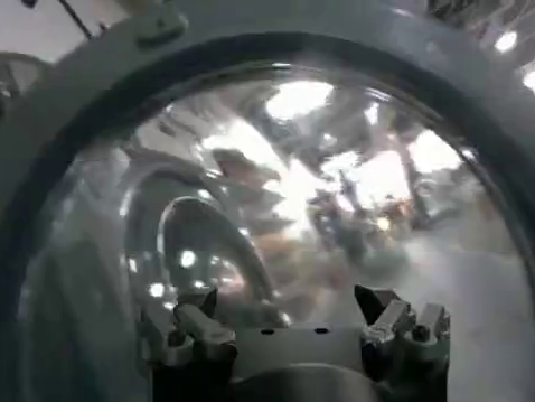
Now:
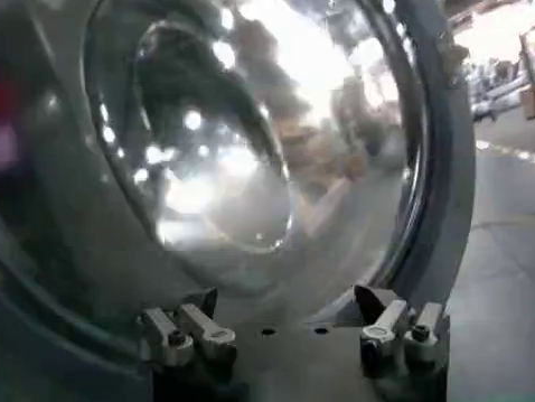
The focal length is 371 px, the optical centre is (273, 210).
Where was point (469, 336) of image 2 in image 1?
out of view
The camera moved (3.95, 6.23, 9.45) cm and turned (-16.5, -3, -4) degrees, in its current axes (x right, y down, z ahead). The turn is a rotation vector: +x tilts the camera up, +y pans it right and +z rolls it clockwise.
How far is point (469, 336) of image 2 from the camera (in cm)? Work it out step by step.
Match in image 1: out of view, so can't triangulate
Depth by eye: about 80.1 cm
